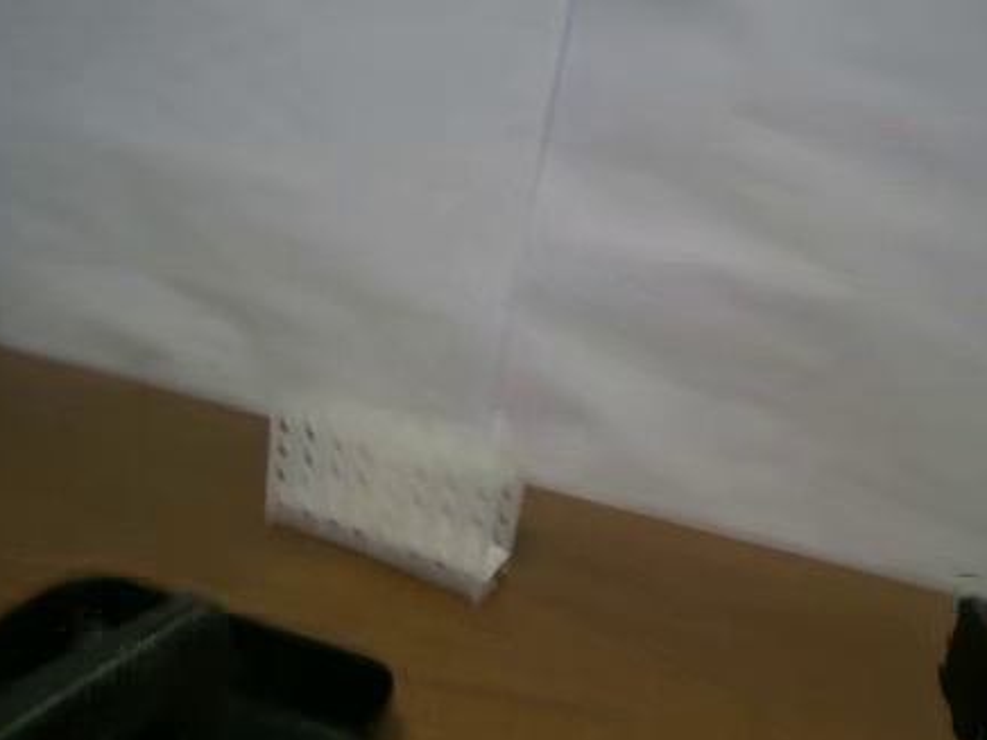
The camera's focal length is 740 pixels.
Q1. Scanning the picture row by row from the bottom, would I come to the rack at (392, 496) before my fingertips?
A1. no

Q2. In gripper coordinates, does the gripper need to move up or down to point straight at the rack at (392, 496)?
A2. down

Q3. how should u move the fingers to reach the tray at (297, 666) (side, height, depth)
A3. left by 14.8 centimeters, then down by 21.2 centimeters, then forward by 18.8 centimeters

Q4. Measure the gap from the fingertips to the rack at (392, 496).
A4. 42.5 centimeters

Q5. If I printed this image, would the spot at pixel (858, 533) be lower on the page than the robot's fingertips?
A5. no

